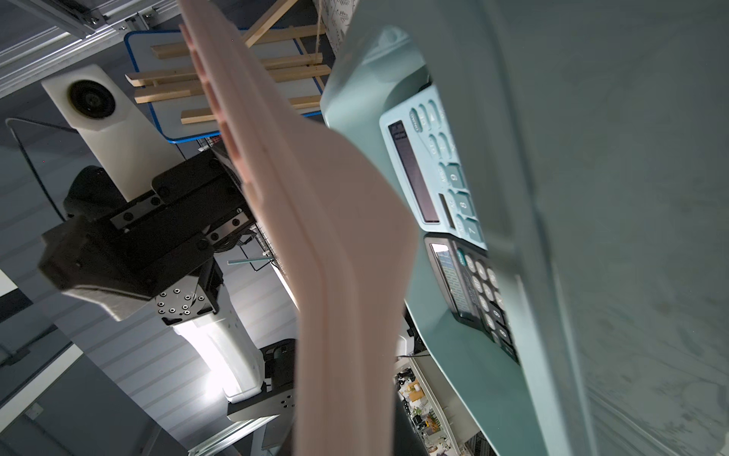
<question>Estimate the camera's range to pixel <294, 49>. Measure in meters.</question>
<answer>0.542 m</answer>
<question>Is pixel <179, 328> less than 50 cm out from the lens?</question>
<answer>yes</answer>
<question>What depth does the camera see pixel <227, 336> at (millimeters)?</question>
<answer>339 mm</answer>
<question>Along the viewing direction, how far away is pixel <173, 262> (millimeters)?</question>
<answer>196 mm</answer>
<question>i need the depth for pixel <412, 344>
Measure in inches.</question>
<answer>19.3 in</answer>
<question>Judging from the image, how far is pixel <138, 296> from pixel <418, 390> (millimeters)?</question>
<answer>749 mm</answer>
